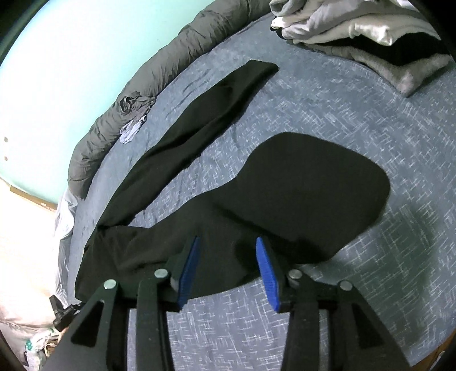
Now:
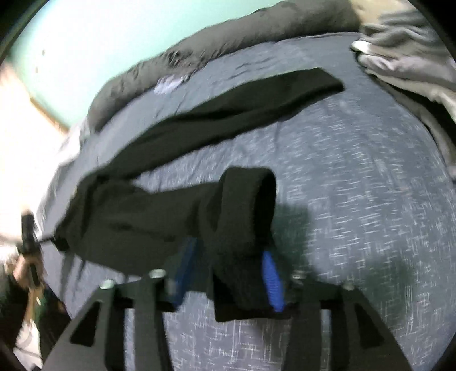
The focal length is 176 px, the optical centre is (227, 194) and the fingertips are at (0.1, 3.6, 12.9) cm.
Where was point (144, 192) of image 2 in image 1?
[144, 229]
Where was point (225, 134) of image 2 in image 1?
[192, 154]
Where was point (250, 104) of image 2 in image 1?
[204, 119]
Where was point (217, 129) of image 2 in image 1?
[184, 153]
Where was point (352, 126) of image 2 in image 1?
[295, 97]
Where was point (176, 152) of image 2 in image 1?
[157, 187]
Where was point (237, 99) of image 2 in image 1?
[192, 119]
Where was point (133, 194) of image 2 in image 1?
[136, 236]
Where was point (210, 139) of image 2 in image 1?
[182, 163]
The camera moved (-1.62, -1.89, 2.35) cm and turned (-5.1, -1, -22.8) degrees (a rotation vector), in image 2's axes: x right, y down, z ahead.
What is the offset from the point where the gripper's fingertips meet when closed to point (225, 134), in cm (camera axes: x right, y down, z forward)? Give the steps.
Same point in image 1: (192, 154)
Lens distortion: small
With the camera's turn undone = (192, 154) rotated by (5.1, 1, 22.8) degrees = (216, 127)
Disparity in x = 216 − 225 = -9 px, too small to triangulate
Depth ≈ 29.3 cm
Right of the camera ≈ -0.4 cm
Down from the camera ≈ -10.4 cm
Offset = (right, down, depth) − fingertips = (-0.4, -10.4, 29.3) − (0.1, 3.6, 12.9) = (-0.5, -14.0, 16.4) cm
Is that point where the fingertips would close? no
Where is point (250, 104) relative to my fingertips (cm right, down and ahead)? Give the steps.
Same point in image 1: (204, 119)
Lens distortion: too large to triangulate
Depth ≈ 28.0 cm
Right of the camera ≈ 3.9 cm
Down from the camera ≈ -16.0 cm
Offset = (right, down, depth) − fingertips = (3.9, -16.0, 28.0) − (0.1, 3.6, 12.9) = (3.8, -19.6, 15.1) cm
Is that point where the fingertips would close? no
